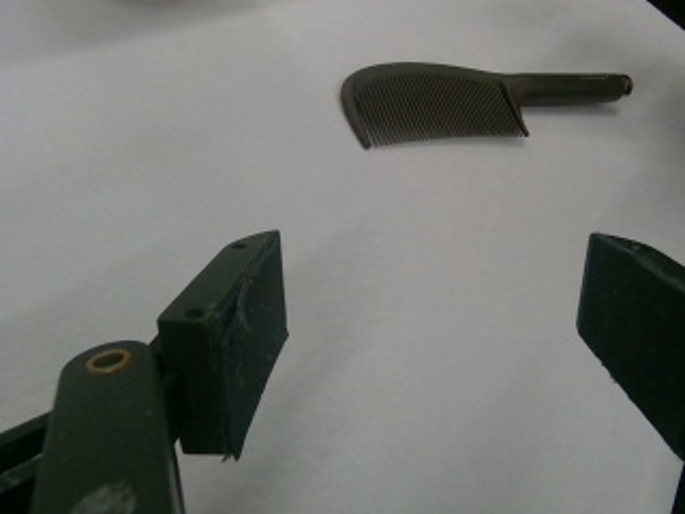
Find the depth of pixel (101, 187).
6.6 inches
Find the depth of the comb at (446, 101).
9.6 inches
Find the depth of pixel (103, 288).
5.9 inches
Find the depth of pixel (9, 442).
2.6 inches
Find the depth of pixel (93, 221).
6.3 inches
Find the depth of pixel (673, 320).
3.0 inches
